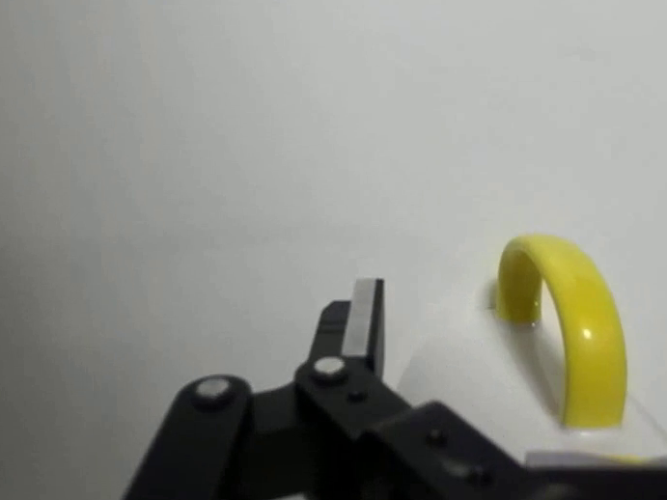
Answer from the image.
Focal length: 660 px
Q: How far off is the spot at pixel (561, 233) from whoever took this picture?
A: 23.1 cm
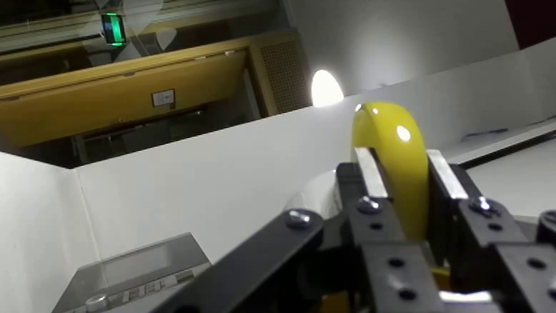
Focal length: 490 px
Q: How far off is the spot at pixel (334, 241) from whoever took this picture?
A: 11.7 cm
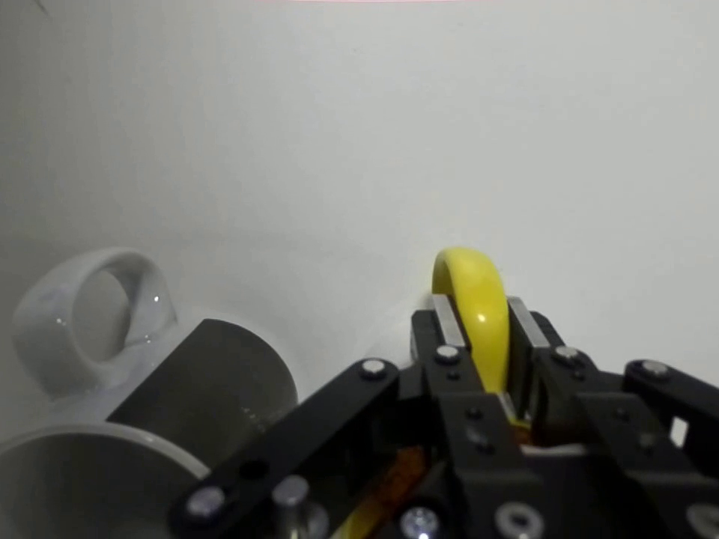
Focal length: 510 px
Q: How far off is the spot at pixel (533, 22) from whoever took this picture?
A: 20.7 cm
